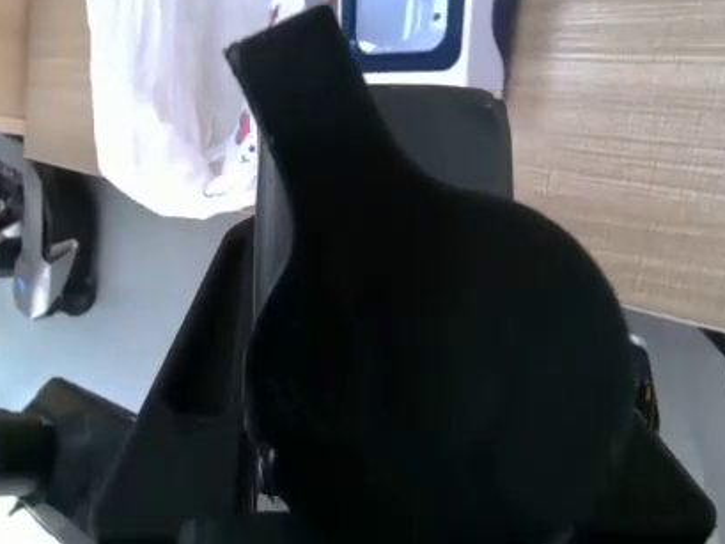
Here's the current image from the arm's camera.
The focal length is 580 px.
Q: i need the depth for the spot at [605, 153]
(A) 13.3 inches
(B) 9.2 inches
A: A
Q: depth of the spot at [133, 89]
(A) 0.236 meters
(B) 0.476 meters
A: B
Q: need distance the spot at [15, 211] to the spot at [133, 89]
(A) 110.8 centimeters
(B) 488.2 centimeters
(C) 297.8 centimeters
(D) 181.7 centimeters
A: D
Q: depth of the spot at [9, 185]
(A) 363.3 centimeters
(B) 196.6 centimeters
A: B
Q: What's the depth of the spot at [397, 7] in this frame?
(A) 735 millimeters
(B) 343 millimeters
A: B
